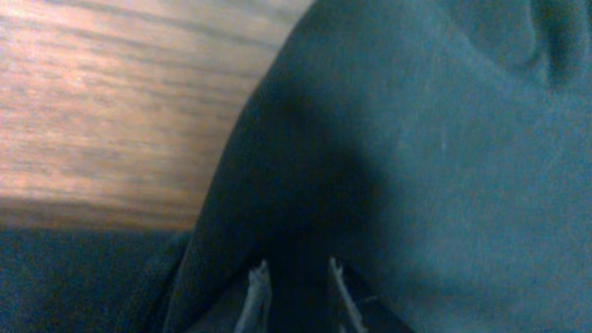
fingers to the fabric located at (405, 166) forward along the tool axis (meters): 0.044
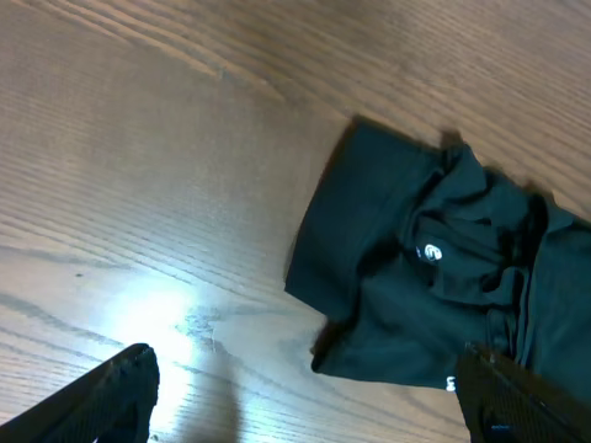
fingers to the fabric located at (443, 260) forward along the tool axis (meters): 0.245
